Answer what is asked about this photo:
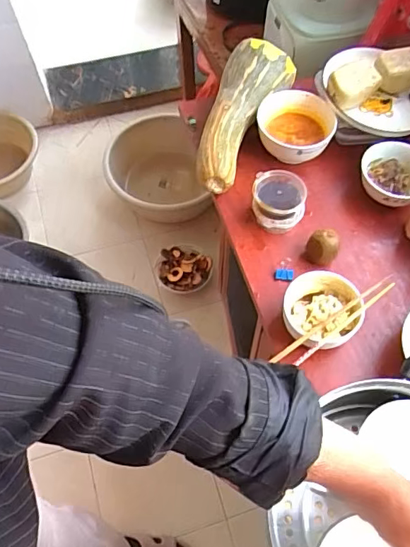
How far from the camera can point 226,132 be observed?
0.783 metres

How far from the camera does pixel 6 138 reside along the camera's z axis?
5.489 ft

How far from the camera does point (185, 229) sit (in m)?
1.489

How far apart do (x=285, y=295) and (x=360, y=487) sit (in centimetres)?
35.5

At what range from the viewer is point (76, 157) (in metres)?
1.758

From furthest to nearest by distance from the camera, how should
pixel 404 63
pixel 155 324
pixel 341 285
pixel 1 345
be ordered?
pixel 404 63 → pixel 341 285 → pixel 155 324 → pixel 1 345

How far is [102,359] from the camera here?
240mm

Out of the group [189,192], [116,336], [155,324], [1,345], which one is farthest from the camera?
[189,192]

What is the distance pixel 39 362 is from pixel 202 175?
0.565 m

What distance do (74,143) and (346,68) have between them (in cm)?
120.7

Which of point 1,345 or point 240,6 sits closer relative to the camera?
point 1,345

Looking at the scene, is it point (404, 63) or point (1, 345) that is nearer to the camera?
point (1, 345)

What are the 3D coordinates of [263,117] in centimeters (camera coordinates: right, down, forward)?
(9.5, -25.1, 80.6)

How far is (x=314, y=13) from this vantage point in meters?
0.933

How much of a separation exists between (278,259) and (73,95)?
1.366m

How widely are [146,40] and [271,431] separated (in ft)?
6.916

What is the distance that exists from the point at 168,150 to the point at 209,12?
0.499 meters

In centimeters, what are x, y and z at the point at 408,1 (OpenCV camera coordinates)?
(34.9, -46.5, 84.9)

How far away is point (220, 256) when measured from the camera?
1.456 meters

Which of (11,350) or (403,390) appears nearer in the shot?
(11,350)

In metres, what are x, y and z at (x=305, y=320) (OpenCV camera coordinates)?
(0.138, 0.065, 0.660)

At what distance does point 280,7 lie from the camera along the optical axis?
0.990 m

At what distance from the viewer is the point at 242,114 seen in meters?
0.793
